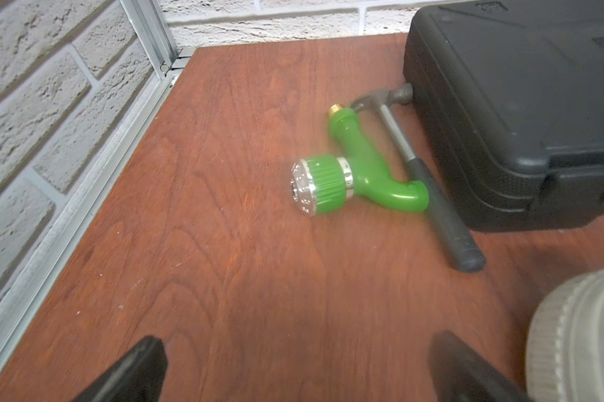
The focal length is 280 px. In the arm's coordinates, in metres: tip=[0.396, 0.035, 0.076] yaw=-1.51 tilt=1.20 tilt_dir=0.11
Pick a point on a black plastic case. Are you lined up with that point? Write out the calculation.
Black plastic case: at (558, 82)
Where the gripper would land if lowered vertically: (318, 383)
Error right in the picture ≈ 0.153 m
Error up in the picture ≈ 0.125 m
Picture right, in the arm's axes = (cos(yaw), sin(yaw)) = (cos(-1.51), sin(-1.51)) = (0.061, -0.998)
Picture up, in the arm's axes = (-sin(yaw), cos(yaw)) = (0.998, 0.061)
Move = error right · picture right + error up · picture up = 0.153 · (0.061, -0.998) + 0.125 · (0.998, 0.061) = (0.134, -0.145) m
Goal = tip + move = (0.396, 0.035) + (0.134, -0.145) = (0.530, -0.110) m
Length of the move = √(0.134² + (-0.145)²) = 0.197 m
Lined up (within 0.02 m)? 0.197 ≥ 0.02, so no
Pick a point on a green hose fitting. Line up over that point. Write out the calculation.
Green hose fitting: at (327, 178)
Where the gripper would land if lowered vertically: (318, 383)
Error right in the picture ≈ 0.013 m
Error up in the picture ≈ 0.101 m
Picture right, in the arm's axes = (cos(yaw), sin(yaw)) = (cos(-1.51), sin(-1.51)) = (0.061, -0.998)
Picture up, in the arm's axes = (-sin(yaw), cos(yaw)) = (0.998, 0.061)
Move = error right · picture right + error up · picture up = 0.013 · (0.061, -0.998) + 0.101 · (0.998, 0.061) = (0.102, -0.007) m
Goal = tip + move = (0.396, 0.035) + (0.102, -0.007) = (0.498, 0.028) m
Length of the move = √(0.102² + (-0.007)²) = 0.102 m
Lined up already (within 0.02 m)? 0.102 ≥ 0.02, so no
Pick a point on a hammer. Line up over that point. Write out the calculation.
Hammer: at (452, 232)
Where the gripper would land if lowered vertically: (318, 383)
Error right in the picture ≈ 0.088 m
Error up in the picture ≈ 0.069 m
Picture right, in the arm's axes = (cos(yaw), sin(yaw)) = (cos(-1.51), sin(-1.51)) = (0.061, -0.998)
Picture up, in the arm's axes = (-sin(yaw), cos(yaw)) = (0.998, 0.061)
Move = error right · picture right + error up · picture up = 0.088 · (0.061, -0.998) + 0.069 · (0.998, 0.061) = (0.074, -0.084) m
Goal = tip + move = (0.396, 0.035) + (0.074, -0.084) = (0.470, -0.049) m
Length of the move = √(0.074² + (-0.084)²) = 0.112 m
Lined up already (within 0.02 m)? 0.112 ≥ 0.02, so no
